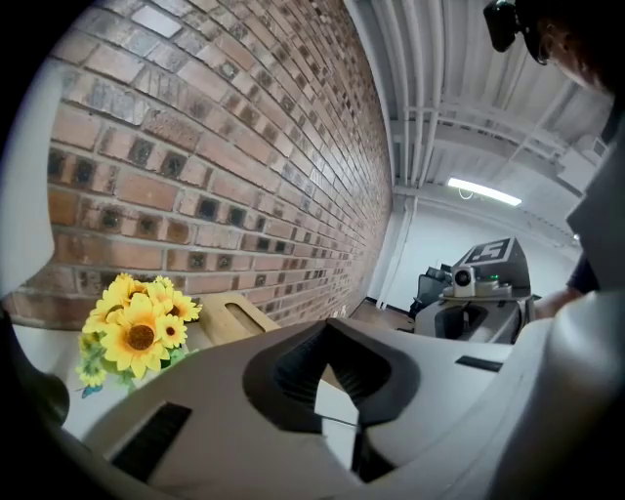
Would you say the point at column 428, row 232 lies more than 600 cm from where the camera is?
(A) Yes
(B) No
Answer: (B) No
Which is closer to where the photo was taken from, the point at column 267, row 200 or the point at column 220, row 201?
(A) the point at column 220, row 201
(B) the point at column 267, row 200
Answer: (A) the point at column 220, row 201
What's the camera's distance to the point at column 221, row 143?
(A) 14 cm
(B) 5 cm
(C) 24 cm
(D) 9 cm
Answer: (C) 24 cm
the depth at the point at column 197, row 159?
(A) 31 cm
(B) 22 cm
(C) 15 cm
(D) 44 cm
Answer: (B) 22 cm
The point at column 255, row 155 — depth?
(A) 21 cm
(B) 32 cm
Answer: (B) 32 cm
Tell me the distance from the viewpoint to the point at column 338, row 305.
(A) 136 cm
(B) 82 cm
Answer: (A) 136 cm
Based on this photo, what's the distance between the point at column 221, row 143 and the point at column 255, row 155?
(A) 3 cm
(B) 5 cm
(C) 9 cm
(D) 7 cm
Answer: (C) 9 cm
